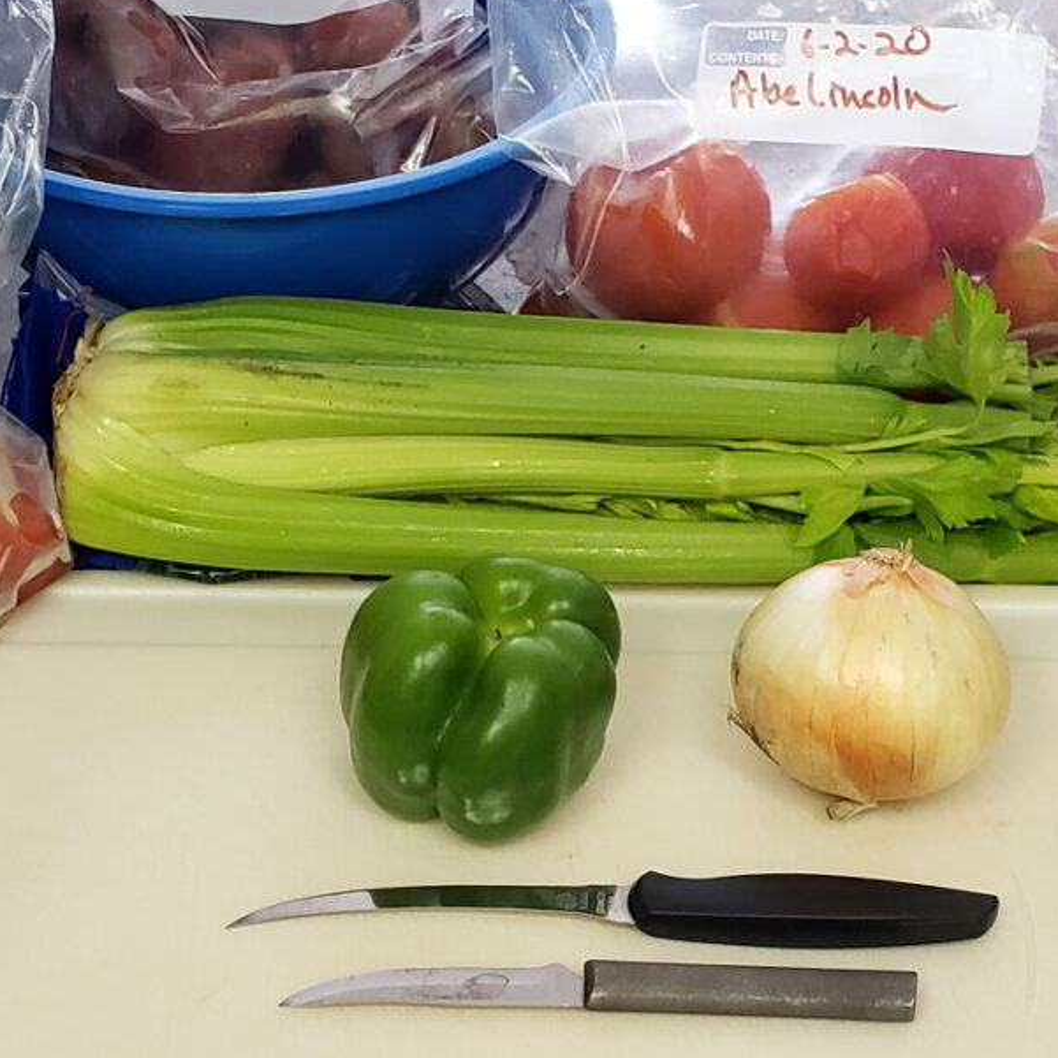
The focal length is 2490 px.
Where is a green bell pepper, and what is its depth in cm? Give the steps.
Position in the image: (479, 690)
Endpoints: (363, 784), (601, 590)
Size in pixels = sqrt((601 - 363)**2 + (784 - 590)**2) = 307 px
True size ~ 9.3 cm
Depth = focal length * true size / size in pixels = 2490 * 9.3 / 307 = 75.4 cm
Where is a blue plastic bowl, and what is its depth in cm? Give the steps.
Position in the image: (291, 233)
Endpoints: (43, 247), (529, 212)
Size in pixels = sqrt((529 - 43)**2 + (247 - 212)**2) = 487 px
True size ~ 16.7 cm
Depth = focal length * true size / size in pixels = 2490 * 16.7 / 487 = 85.4 cm
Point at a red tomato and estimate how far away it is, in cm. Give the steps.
Position in the image: (669, 233)
Endpoints: (574, 264), (766, 198)
Size in pixels = sqrt((766 - 574)**2 + (264 - 198)**2) = 203 px
True size ~ 7.1 cm
Depth = focal length * true size / size in pixels = 2490 * 7.1 / 203 = 87.1 cm
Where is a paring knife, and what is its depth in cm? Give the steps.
Position in the image: (712, 905)
Endpoints: (235, 921), (997, 911)
Size in pixels = sqrt((997 - 235)**2 + (921 - 911)**2) = 762 px
True size ~ 22.6 cm
Depth = focal length * true size / size in pixels = 2490 * 22.6 / 762 = 73.9 cm
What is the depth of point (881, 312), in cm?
86.7
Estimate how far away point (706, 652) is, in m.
0.834
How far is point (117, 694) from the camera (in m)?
0.829
